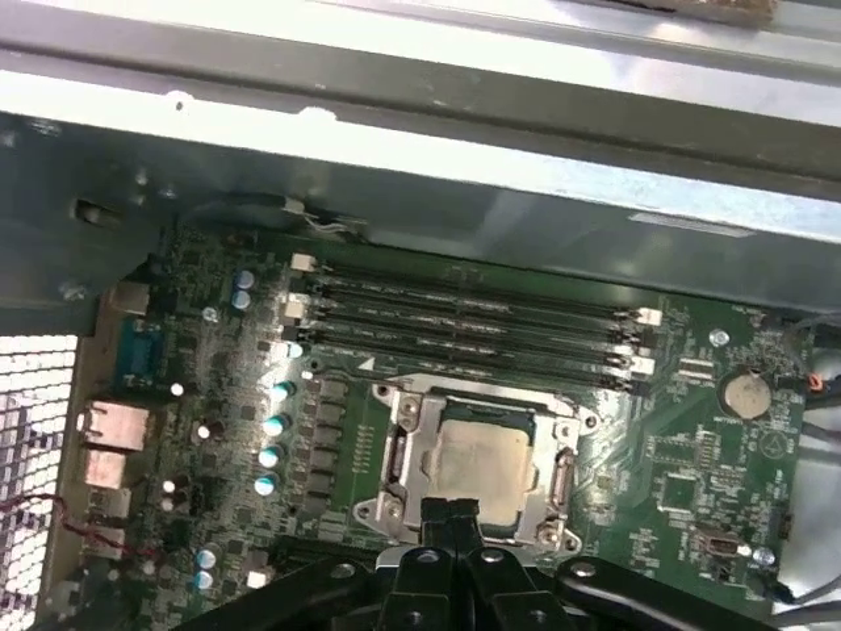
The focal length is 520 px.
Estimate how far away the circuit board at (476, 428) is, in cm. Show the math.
Actual span ≈ 28.6 cm
Edge pixels: (146, 428), (799, 428)
Apparent span = 799 - 146 = 653 px
Depth = focal length * actual span / apparent span = 520 * 28.6 / 653 = 22.8 cm
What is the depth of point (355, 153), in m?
0.086
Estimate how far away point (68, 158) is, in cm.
13.5
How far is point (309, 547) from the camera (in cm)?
23.0
